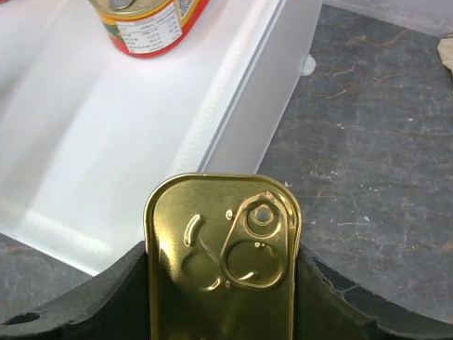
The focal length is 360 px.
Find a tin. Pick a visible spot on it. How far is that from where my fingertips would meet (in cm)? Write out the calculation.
Where the fingertips would meet: at (221, 253), depth ≈ 14.9 cm
Tin: at (222, 233), depth ≈ 12.6 cm
Forward = object depth - fingertip depth = 12.6 - 14.9 = -2.3 cm
Right of the fingertips ≈ 0.1 cm
Down from the fingertips ≈ -0.9 cm
Distance = √(forward² + right² + down²) = √((-2.3)² + 0.1² + (-0.9)²) = 2.5 cm
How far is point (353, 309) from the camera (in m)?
0.080
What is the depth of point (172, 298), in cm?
12.7
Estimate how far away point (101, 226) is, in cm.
22.7
